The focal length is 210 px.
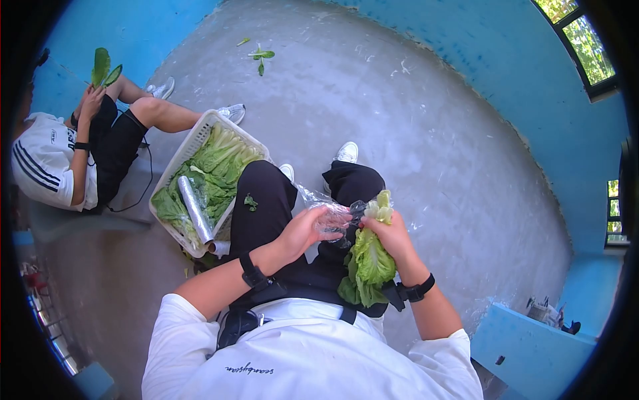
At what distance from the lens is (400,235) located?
1.199 feet

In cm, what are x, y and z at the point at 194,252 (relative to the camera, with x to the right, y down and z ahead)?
(-50.6, 24.7, 67.0)

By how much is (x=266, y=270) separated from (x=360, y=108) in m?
1.007

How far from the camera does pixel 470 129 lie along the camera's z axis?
3.954 ft

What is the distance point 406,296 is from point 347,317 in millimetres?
129

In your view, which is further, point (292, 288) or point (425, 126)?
point (425, 126)

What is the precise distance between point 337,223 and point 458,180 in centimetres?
114.7

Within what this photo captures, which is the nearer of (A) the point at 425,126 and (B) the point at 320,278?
(B) the point at 320,278

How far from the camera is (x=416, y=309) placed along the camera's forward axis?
1.088ft

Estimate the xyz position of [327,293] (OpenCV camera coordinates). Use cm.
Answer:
(1.1, 23.5, 42.4)

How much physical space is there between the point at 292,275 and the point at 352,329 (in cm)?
19.7

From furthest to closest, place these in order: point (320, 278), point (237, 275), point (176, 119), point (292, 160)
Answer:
point (292, 160), point (176, 119), point (320, 278), point (237, 275)

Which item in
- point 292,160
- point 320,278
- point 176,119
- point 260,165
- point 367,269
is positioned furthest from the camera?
point 292,160

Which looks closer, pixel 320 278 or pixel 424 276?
pixel 424 276

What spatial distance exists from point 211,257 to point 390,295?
2.785 ft

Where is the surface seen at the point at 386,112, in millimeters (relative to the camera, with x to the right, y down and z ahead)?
(373, -454, 1107)

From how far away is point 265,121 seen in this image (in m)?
1.044

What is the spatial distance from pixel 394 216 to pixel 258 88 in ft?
3.420

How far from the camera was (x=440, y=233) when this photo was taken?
1.082 meters

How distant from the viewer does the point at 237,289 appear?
1.031 ft

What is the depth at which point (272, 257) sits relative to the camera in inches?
13.38

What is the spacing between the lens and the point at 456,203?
44.18 inches

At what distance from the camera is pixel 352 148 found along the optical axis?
1008 millimetres
